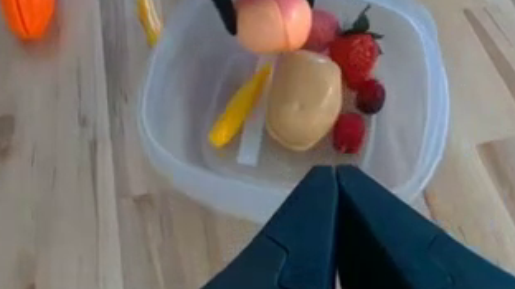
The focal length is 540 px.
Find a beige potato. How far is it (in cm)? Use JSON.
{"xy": [306, 78], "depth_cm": 31.5}
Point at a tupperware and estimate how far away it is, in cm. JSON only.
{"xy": [200, 68], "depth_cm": 37.0}
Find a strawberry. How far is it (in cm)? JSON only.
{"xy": [350, 126], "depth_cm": 33.6}
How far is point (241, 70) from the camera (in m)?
0.373
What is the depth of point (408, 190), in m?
0.325
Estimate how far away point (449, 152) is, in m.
0.351
